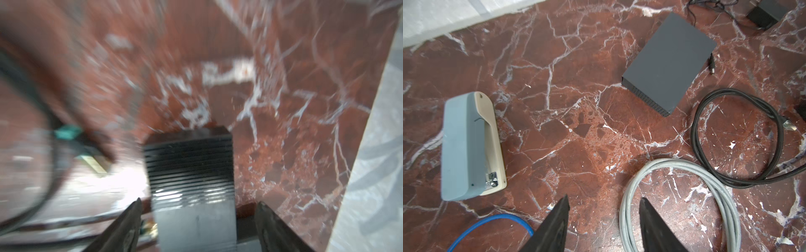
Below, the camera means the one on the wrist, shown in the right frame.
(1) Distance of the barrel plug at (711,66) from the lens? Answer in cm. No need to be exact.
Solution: approx. 27 cm
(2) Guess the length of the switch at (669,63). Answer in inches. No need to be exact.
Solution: approx. 6 in
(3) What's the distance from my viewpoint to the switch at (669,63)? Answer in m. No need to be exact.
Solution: approx. 0.25 m
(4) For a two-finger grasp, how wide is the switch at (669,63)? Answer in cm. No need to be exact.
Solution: approx. 10 cm
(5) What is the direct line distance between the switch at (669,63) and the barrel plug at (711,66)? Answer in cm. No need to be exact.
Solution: approx. 10 cm
